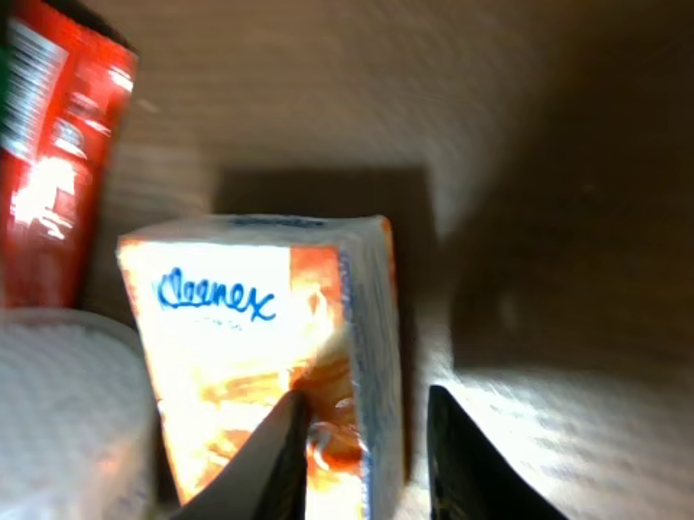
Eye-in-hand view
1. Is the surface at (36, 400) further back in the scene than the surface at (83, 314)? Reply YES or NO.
NO
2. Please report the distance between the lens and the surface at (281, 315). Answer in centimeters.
8.4 centimetres
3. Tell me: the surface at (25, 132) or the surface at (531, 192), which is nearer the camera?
the surface at (531, 192)
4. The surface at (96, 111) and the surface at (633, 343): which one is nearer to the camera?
the surface at (633, 343)
